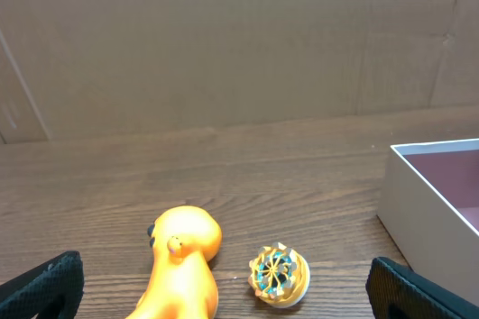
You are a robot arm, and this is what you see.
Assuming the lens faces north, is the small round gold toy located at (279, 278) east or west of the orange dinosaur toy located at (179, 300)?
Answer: east
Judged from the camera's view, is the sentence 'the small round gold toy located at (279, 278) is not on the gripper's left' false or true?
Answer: true
